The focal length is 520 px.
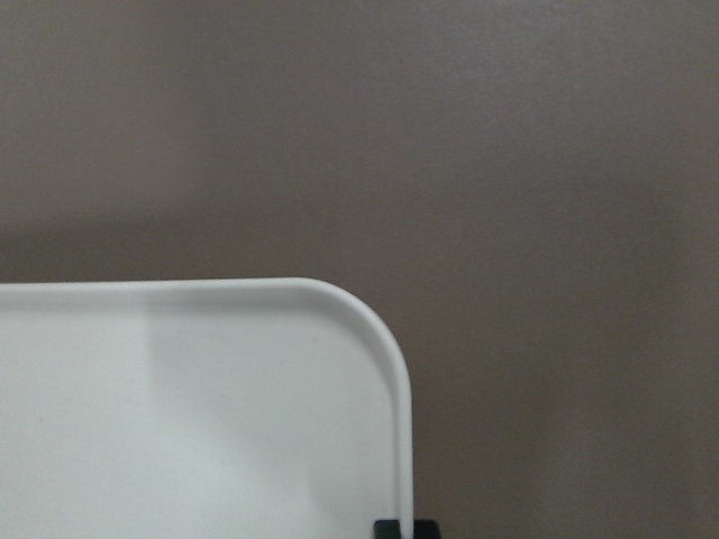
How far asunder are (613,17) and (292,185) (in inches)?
5.96

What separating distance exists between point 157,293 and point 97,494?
7.1 centimetres

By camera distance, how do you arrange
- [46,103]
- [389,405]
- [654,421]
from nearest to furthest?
[389,405], [654,421], [46,103]

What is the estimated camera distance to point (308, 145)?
0.233 metres

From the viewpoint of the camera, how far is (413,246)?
0.226 metres

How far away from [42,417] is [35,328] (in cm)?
3.2

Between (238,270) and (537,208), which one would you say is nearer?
(537,208)

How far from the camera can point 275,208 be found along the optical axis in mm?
236

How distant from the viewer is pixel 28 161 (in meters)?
0.256

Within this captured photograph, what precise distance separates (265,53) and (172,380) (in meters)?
0.149

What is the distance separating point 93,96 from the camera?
250 mm

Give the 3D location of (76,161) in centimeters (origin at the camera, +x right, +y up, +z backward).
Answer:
(-13.8, 5.2, -25.2)

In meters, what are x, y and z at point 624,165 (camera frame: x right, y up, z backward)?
(0.107, 0.042, -0.212)

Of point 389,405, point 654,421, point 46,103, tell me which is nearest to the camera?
point 389,405

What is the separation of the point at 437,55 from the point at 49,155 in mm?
191

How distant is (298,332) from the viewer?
17.5 cm

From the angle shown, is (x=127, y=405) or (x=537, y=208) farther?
(x=537, y=208)

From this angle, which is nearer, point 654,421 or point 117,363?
point 117,363

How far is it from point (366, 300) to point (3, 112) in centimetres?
20.5

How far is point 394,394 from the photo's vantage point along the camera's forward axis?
17.0 centimetres

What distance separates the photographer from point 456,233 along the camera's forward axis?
223 mm

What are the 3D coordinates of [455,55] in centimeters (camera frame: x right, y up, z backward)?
(4.0, 9.1, -22.2)

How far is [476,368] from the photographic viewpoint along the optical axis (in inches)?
8.72
